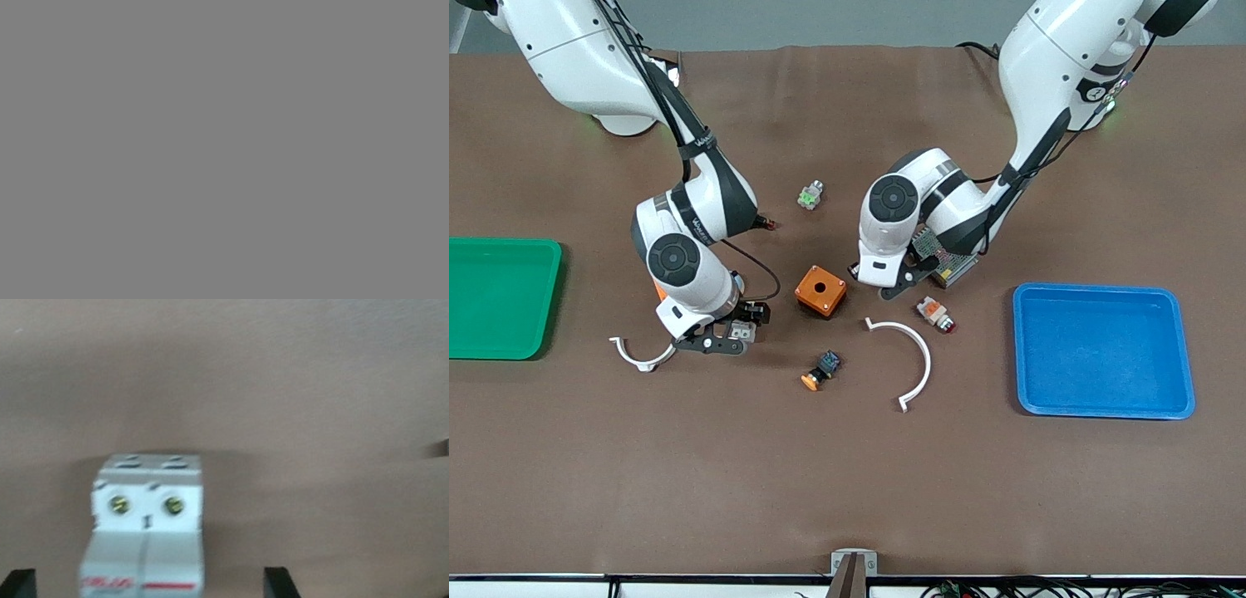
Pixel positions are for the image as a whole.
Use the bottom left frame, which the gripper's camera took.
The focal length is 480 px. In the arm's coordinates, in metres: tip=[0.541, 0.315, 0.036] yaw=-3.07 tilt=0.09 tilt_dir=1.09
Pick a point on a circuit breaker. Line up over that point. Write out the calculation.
Circuit breaker: pixel (144, 593)
Where the gripper would land: (149, 583)
Gap right in the picture ~ 0.001 m
Gap up in the picture ~ 0.011 m (measured in the arm's xy plane; from this camera angle, the point appears below the landing spot)
Picture right, in the arm's axes = (cos(yaw), sin(yaw)) = (cos(-3.07), sin(-3.07)) = (-0.997, -0.072)
Picture up, in the arm's axes = (-sin(yaw), cos(yaw)) = (0.072, -0.997)
Move = gap right * picture right + gap up * picture up = 0.001 * (-0.997, -0.072) + 0.011 * (0.072, -0.997) = (0.000, -0.011) m
Target = tip + move = (0.541, 0.315) + (0.000, -0.011) = (0.541, 0.304) m
Distance to move = sqrt(0.000**2 + (-0.011)**2) = 0.011 m
Lined up before moving (within 0.02 m)? 0.011 < 0.02, so yes
